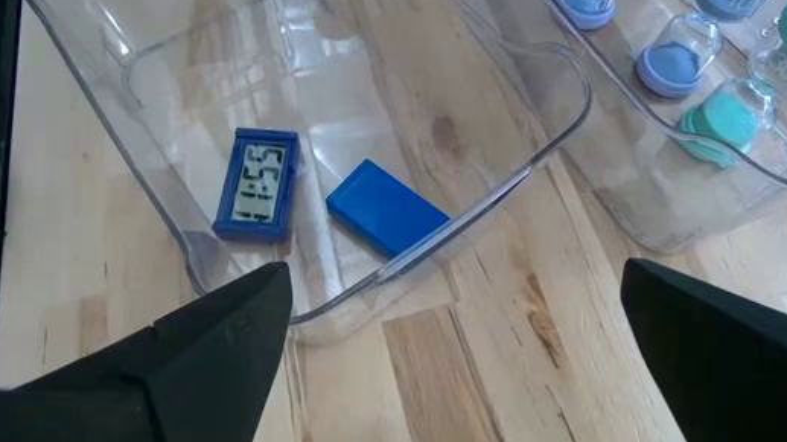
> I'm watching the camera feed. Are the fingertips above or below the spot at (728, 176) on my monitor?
Below
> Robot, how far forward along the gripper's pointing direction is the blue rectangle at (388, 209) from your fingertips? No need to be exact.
0.14 meters
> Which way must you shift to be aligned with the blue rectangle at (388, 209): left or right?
Left
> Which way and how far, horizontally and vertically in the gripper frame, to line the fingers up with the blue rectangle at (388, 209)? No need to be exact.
Left: 0.03 meters, down: 0.04 meters
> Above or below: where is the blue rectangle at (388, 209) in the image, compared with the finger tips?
Above
